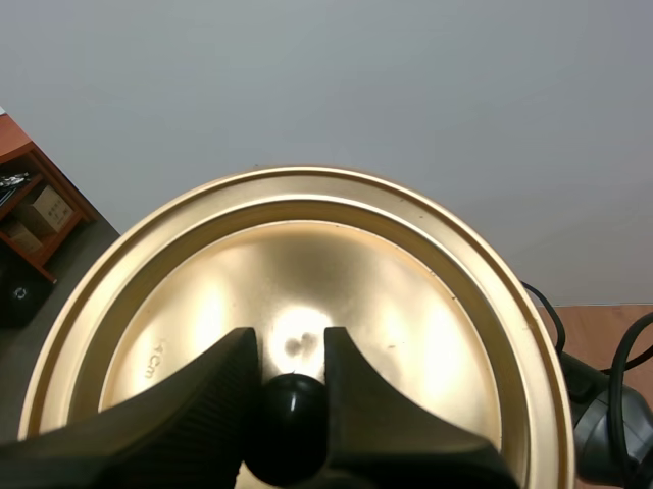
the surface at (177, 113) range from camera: 41.0 centimetres
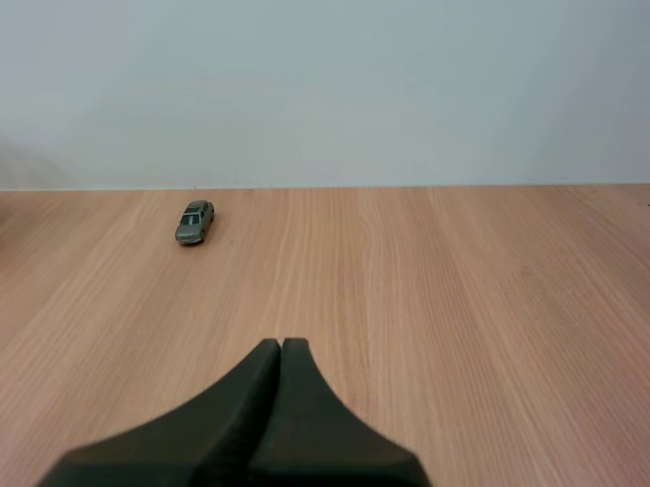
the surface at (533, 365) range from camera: 26.4 centimetres
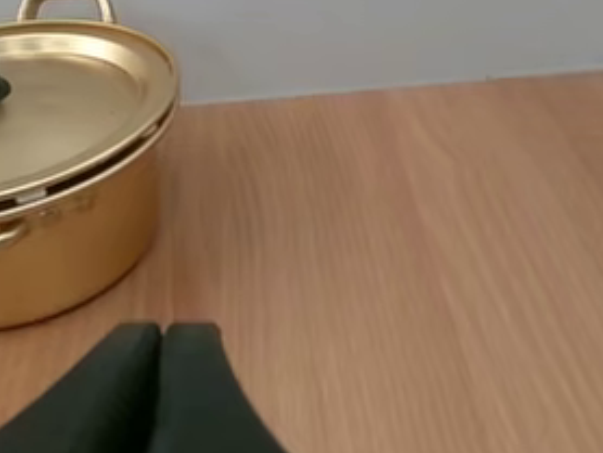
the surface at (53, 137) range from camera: 32.3 centimetres
